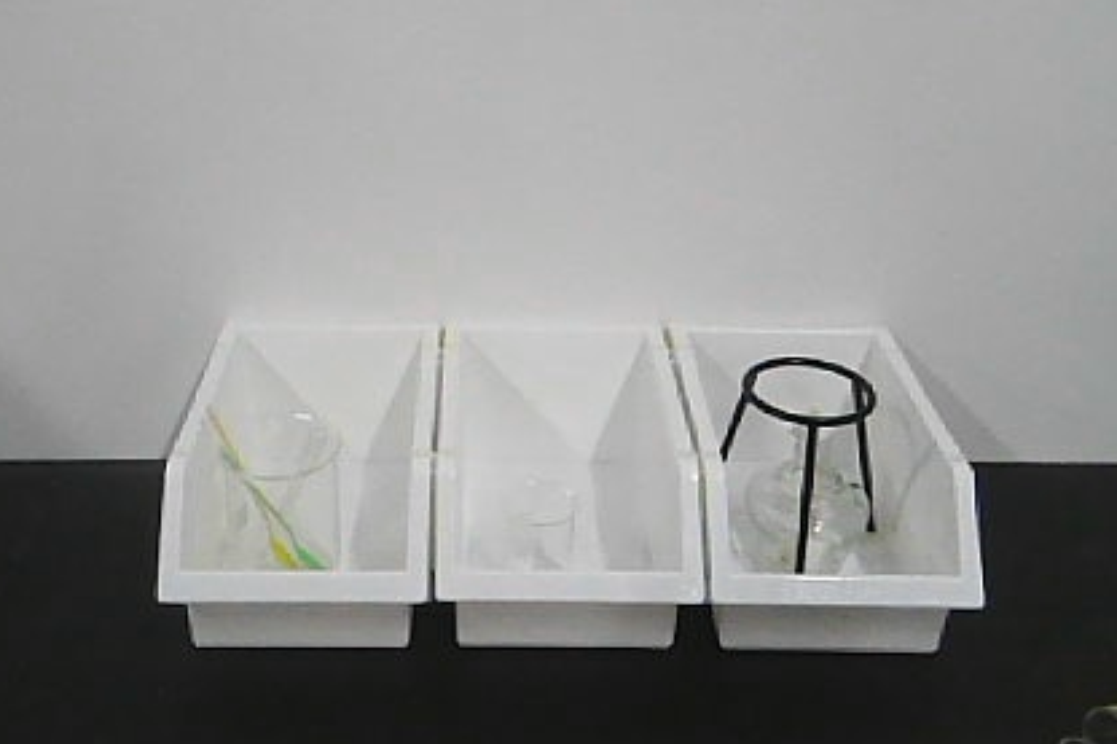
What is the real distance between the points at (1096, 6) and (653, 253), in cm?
32.4
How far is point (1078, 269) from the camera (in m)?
0.925
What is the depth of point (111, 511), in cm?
92.6
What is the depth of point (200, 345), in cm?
93.9
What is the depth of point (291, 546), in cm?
86.6
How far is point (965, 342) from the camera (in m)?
0.948
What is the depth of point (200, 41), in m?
0.855
